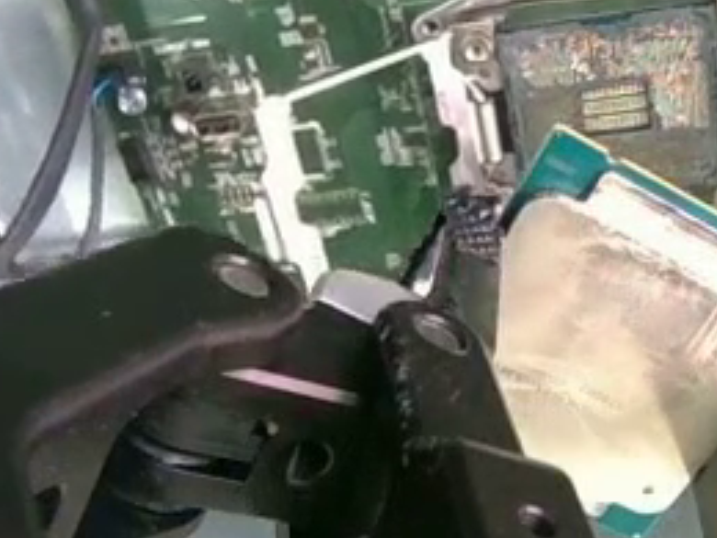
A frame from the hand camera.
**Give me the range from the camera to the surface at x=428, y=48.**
295 millimeters

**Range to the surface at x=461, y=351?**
113 millimeters

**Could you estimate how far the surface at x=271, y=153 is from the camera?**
279 millimeters

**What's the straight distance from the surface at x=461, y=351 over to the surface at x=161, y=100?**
234 millimeters

